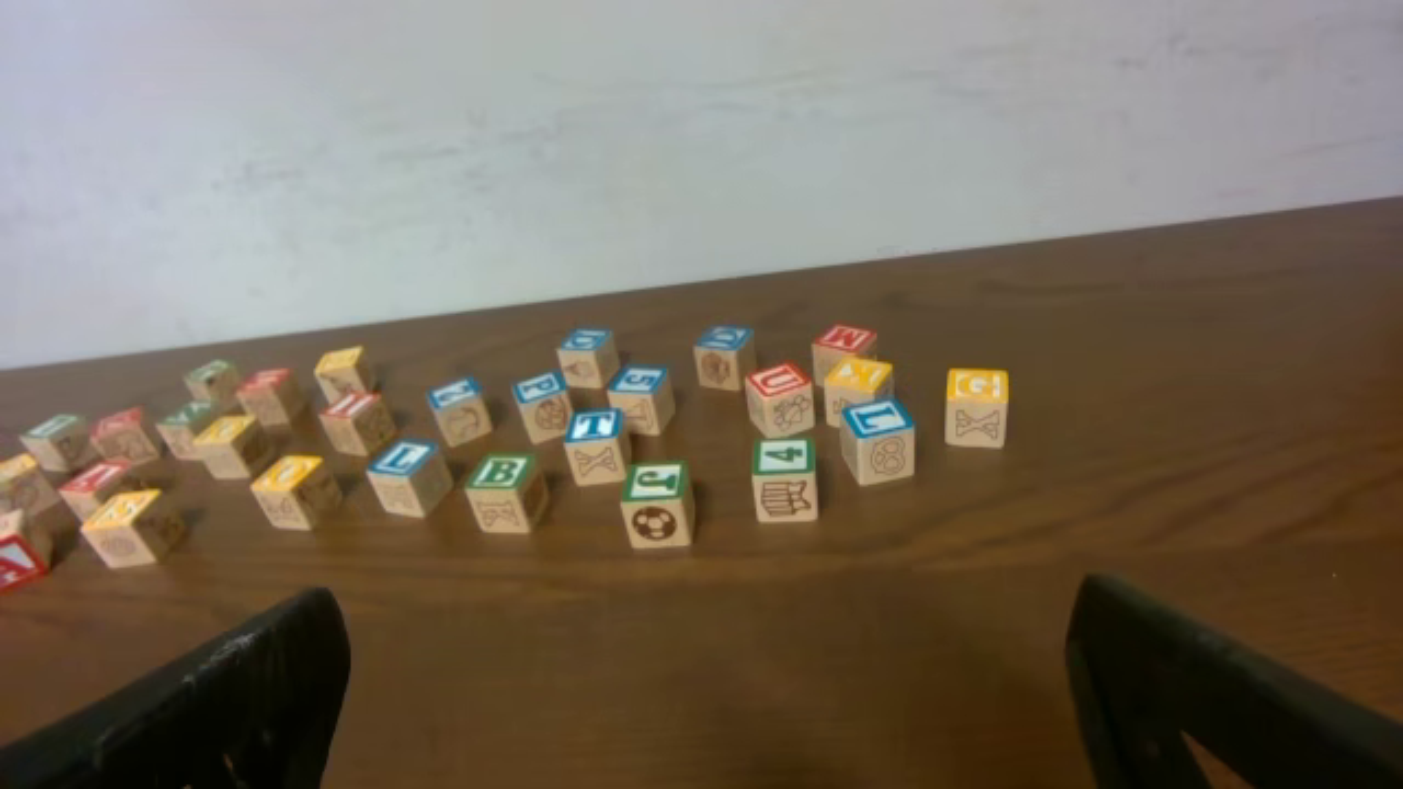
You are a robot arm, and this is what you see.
[request] Is the pale block near column 641, row 386 too wide to be grasped by fingers that can open only to 1.9cm?
[reply] yes
[request] Is the cube near column 505, row 489 wider than 10cm across?
[reply] no
[request] How should the cube near column 505, row 489 be displaced, using the camera's left/right, up/down and forward/back directions, so that it sits where the pale block near column 641, row 386 is? Give it in cm.
[reply] 6.4cm right, 5.2cm up, 6.3cm forward
